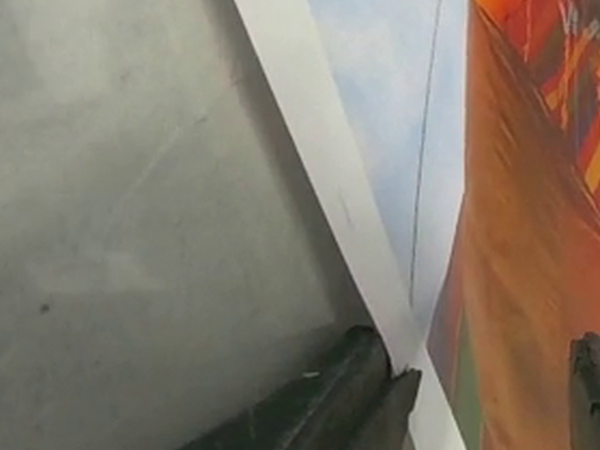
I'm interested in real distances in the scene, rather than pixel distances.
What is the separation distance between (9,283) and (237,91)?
0.126 ft

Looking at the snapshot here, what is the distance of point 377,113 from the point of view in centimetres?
15.0

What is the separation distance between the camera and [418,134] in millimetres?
158

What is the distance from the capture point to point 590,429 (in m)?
0.10

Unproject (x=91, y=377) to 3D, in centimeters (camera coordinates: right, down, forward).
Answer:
(-2.3, 1.8, 11.5)

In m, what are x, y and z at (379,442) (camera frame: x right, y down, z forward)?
(0.011, 0.030, 0.128)

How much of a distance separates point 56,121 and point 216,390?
0.04m

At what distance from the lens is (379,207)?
0.15 metres

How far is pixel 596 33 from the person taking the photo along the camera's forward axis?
20.7 cm

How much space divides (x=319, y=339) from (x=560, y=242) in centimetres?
8.0

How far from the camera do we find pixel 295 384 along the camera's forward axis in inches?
4.61

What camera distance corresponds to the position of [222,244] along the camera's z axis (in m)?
0.13

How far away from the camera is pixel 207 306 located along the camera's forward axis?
127mm

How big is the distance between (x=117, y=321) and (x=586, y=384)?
0.06m

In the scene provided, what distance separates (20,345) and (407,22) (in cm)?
8.0

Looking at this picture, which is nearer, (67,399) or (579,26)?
(67,399)

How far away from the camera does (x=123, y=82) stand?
116 mm

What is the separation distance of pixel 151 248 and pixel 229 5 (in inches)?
1.30

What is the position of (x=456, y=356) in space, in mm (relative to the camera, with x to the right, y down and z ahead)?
(29, 24, 172)
